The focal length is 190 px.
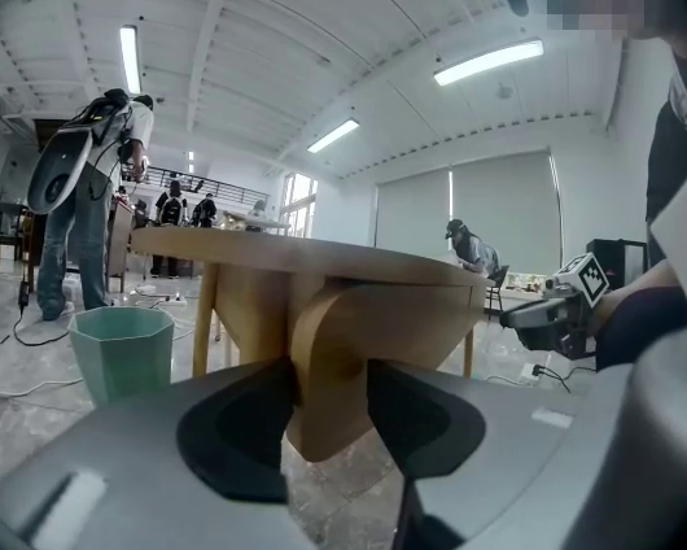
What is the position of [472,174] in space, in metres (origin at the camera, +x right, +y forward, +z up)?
(2.312, 2.905, 1.746)

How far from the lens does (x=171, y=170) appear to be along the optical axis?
547.6cm

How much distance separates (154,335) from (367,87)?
3.129 meters

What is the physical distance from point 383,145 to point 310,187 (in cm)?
373.2

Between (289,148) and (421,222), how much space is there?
3005 mm

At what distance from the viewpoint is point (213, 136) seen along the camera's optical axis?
2817mm

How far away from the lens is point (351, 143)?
11.104ft

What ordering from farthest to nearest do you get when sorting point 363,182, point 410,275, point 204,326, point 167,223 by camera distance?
point 363,182
point 167,223
point 204,326
point 410,275

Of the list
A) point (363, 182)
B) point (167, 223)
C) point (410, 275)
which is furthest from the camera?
point (363, 182)

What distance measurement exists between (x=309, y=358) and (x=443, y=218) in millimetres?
3917

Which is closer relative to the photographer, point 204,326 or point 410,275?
point 410,275

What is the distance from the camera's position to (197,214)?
371.4cm

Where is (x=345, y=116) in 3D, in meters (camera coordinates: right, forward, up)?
(0.066, 2.620, 2.566)

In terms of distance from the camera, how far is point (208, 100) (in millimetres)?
2025

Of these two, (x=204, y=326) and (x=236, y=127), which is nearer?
(x=204, y=326)

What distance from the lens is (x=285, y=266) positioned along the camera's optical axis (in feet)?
0.273

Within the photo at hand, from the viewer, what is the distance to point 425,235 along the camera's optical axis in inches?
142.92

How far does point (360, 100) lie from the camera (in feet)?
7.359

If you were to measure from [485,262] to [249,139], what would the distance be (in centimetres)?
458.8

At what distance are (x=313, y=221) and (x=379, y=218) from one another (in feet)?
7.980

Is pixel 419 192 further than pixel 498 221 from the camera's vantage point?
Yes

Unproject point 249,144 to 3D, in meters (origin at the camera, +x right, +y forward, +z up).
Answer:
(-1.917, 3.297, 2.695)

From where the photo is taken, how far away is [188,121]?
2.199m
